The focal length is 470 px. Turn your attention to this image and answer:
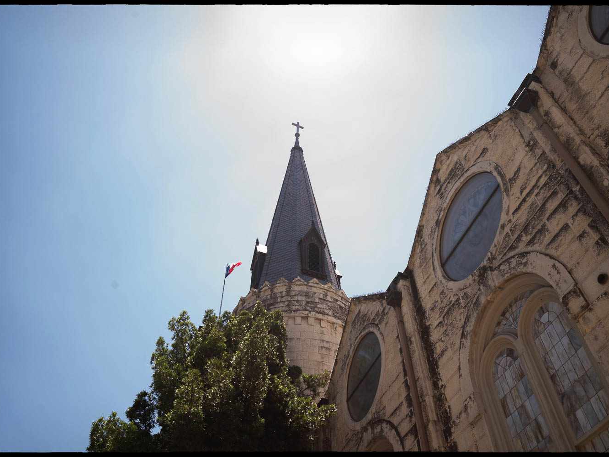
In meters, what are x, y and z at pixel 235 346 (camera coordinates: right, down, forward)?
(-1.74, 2.98, 11.81)

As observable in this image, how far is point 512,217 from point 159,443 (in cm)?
779

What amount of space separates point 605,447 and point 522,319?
6.20 ft

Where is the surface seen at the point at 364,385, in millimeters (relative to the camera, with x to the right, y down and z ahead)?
(1386, 3644, 10786)

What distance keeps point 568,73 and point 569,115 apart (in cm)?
68

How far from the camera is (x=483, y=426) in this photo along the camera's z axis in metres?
6.53

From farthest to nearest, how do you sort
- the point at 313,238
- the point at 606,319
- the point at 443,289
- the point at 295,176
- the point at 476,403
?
the point at 295,176, the point at 313,238, the point at 443,289, the point at 476,403, the point at 606,319

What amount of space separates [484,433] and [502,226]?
2.99 metres

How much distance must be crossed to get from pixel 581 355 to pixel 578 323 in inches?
20.5

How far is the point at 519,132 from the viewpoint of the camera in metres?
7.19

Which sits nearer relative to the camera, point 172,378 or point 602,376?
point 602,376

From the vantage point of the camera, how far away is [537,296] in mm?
6418

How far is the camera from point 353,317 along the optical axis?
1244 cm

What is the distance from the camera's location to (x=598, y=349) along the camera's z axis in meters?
4.94

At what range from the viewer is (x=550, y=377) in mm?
6004

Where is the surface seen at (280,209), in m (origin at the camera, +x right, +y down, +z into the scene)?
(-1.34, -1.05, 25.97)

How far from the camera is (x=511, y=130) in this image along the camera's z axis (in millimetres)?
7432

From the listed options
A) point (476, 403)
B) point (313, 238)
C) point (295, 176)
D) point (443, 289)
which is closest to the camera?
point (476, 403)

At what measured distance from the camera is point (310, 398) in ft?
36.9

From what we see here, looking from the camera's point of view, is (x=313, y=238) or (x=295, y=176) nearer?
(x=313, y=238)

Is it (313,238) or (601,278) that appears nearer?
(601,278)

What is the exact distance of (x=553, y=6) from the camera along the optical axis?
7077 mm

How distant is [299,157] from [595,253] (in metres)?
27.1
